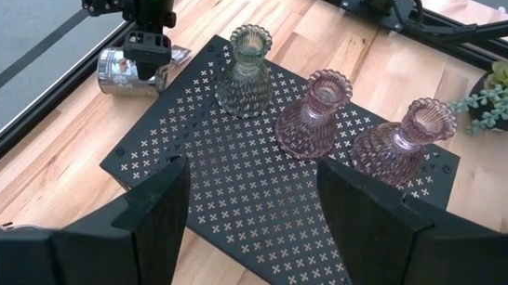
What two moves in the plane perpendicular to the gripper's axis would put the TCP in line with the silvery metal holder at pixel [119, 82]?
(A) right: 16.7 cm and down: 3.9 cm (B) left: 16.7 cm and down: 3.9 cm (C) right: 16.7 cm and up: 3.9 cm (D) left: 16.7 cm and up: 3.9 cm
B

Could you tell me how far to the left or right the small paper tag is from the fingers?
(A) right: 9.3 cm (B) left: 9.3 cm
B

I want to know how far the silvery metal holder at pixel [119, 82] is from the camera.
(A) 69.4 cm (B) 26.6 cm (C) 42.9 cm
C

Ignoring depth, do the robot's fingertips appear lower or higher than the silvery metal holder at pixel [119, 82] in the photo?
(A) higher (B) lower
B

